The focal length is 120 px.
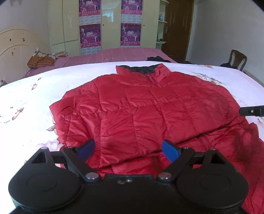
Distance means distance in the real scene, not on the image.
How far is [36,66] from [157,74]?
141.0cm

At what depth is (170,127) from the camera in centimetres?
17.7

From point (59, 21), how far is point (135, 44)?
143.8 centimetres

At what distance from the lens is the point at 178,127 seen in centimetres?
17.7

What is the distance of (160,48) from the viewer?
8.147 feet

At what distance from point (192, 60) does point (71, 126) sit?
3.330m

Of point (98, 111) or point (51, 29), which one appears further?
point (51, 29)

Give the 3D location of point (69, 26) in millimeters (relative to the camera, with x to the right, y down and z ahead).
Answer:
(-976, -1417, 1483)

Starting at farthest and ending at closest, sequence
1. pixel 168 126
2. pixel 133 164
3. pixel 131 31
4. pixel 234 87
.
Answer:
1. pixel 131 31
2. pixel 234 87
3. pixel 168 126
4. pixel 133 164

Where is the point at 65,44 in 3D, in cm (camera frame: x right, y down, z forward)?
(-108.1, -115.6, 166.6)

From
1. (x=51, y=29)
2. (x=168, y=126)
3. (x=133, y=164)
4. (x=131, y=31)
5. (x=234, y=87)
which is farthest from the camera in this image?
(x=131, y=31)

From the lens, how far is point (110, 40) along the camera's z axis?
189.4 cm

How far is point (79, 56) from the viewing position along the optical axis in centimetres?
151.9

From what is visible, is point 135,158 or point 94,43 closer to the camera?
point 135,158

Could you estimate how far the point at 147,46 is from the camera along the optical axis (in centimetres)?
210.8

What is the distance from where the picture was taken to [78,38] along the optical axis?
168.6cm

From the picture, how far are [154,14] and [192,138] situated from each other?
239.6cm

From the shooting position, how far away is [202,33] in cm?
204.2

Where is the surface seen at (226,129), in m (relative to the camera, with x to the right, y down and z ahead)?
(0.193, 0.033, 0.189)

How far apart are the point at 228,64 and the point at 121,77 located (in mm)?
2290

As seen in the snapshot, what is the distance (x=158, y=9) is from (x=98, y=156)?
2500mm

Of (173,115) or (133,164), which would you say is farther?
(173,115)

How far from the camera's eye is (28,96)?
0.269m
